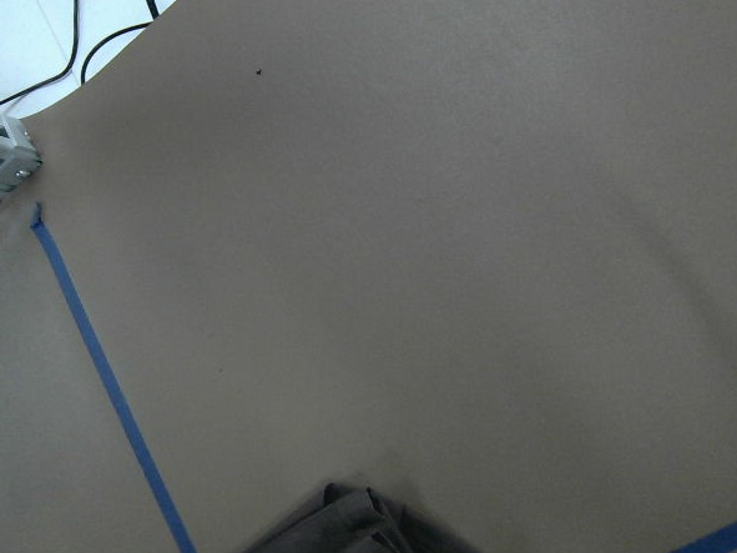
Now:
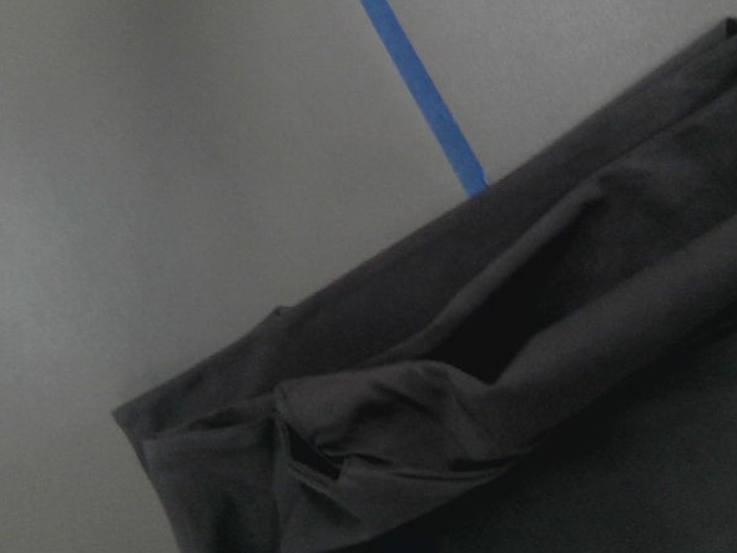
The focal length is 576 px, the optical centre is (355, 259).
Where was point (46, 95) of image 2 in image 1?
out of view
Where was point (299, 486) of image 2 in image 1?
out of view
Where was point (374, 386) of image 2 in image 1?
out of view
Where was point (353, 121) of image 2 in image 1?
[123, 507]
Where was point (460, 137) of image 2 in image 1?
[188, 530]
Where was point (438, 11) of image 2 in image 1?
[170, 433]
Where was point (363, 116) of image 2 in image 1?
[129, 504]
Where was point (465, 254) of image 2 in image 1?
out of view
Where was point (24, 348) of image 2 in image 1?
out of view
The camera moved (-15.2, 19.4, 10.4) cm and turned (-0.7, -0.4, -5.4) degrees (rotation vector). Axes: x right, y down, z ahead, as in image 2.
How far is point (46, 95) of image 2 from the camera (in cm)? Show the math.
Match in image 1: out of view, so can't triangulate
Estimated depth ≈ 31.6 cm
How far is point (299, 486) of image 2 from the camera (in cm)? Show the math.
Match in image 1: out of view, so can't triangulate
Estimated depth ≈ 22.5 cm
